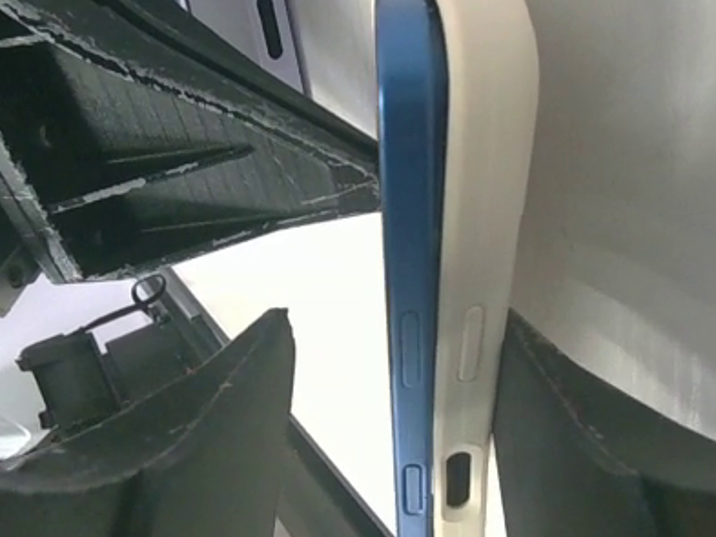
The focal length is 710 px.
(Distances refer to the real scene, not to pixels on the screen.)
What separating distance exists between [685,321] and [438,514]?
2.47 inches

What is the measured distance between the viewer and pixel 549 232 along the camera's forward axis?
0.147 meters

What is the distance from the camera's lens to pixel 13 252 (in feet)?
0.566

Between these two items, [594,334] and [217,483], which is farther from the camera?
[594,334]

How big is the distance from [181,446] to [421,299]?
0.052m

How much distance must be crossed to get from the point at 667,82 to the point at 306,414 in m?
0.310

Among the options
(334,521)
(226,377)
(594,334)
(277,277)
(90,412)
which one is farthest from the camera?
(90,412)

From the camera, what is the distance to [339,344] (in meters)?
0.294

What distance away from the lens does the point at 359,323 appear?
0.265 meters

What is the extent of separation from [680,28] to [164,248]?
0.128m

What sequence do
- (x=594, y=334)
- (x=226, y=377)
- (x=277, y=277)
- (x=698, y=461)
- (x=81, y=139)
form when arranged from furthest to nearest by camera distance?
(x=277, y=277) → (x=81, y=139) → (x=594, y=334) → (x=226, y=377) → (x=698, y=461)

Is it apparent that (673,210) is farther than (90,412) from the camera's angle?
No

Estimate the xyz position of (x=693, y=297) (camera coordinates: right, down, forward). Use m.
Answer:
(0.058, 0.005, 0.119)

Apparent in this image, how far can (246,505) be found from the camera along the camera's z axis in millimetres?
104

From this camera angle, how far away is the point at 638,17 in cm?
10.7

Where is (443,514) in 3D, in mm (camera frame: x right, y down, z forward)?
(18, 50, 146)

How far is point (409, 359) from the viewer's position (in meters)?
0.127

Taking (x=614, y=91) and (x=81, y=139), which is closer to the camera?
(x=614, y=91)

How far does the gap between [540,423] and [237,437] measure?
0.041m

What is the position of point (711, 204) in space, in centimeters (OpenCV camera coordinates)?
(5.6, -1.0, 10.8)

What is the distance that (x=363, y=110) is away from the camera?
0.199m

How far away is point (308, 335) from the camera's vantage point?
328 millimetres

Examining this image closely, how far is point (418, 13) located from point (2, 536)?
0.084 m
